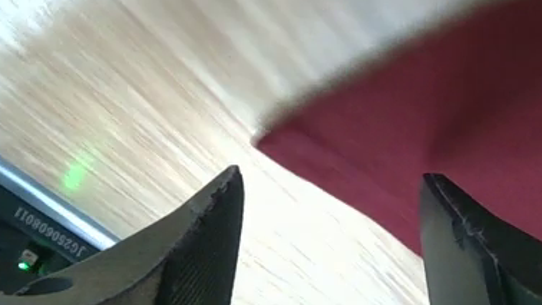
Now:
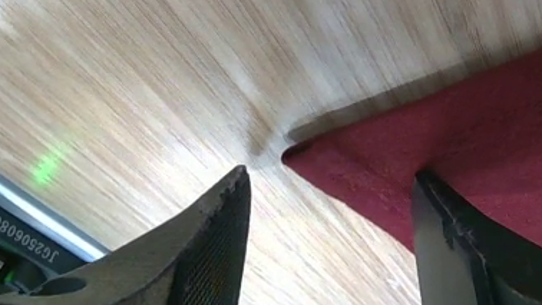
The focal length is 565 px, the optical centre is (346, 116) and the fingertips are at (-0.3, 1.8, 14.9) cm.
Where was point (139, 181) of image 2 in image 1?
[143, 177]
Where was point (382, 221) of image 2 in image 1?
[358, 203]
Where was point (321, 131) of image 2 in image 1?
[283, 114]
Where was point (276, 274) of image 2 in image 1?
[276, 264]
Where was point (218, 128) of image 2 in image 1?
[194, 121]
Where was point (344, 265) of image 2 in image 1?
[333, 252]
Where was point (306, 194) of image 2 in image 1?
[281, 179]
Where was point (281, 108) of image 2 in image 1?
[241, 98]
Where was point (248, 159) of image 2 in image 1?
[226, 151]
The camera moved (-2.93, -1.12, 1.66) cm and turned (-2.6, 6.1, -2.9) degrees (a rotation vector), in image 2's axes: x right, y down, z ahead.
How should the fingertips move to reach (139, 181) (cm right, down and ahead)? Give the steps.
Same point in image 1: (143, 177)
Lens distortion: small
Corrected for the turn = (143, 177) rotated by (2.6, -6.1, 2.9) degrees = (71, 141)
Parallax in x = 71 - 139 = -68 px
Pixels from centre = 71 - 346 = -275 px
Depth = (focal length × move right - pixels from centre × move ahead) / parallax = (565 × (-2.93) - (-275) × 1.66) / (-68) = (-1655.45 - (-456.5)) / (-68) = -1198.95 / (-68) = 17.6 cm
Right of the camera = (x - centre x) × depth / focal length = (139 - 346) × 17.6 / 565 = -6.4 cm
Down from the camera = (y - centre y) × depth / focal length = (181 - 116) × 17.6 / 565 = 2.0 cm
Offset = (right, down, depth) - fingertips = (-6.4, 2.0, 17.6) - (-0.3, 1.8, 14.9) = (-6.1, 0.2, 2.7) cm
Between the fingers? no
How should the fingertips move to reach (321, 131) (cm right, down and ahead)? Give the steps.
Same point in image 1: (283, 114)
Lens distortion: small
Corrected for the turn = (283, 114) rotated by (2.6, -6.1, 2.9) degrees = (222, 83)
Parallax in x = 222 - 321 = -99 px
Pixels from centre = 222 - 346 = -124 px
Depth = (focal length × move right - pixels from centre × move ahead) / parallax = (565 × (-2.93) - (-124) × 1.66) / (-99) = (-1655.45 - (-205.84)) / (-99) = -1449.61 / (-99) = 14.6 cm
Right of the camera = (x - centre x) × depth / focal length = (321 - 346) × 14.6 / 565 = -0.6 cm
Down from the camera = (y - centre y) × depth / focal length = (131 - 116) × 14.6 / 565 = 0.4 cm
Offset = (right, down, depth) - fingertips = (-0.6, 0.4, 14.6) - (-0.3, 1.8, 14.9) = (-0.3, -1.4, -0.3) cm
Between the fingers? maybe
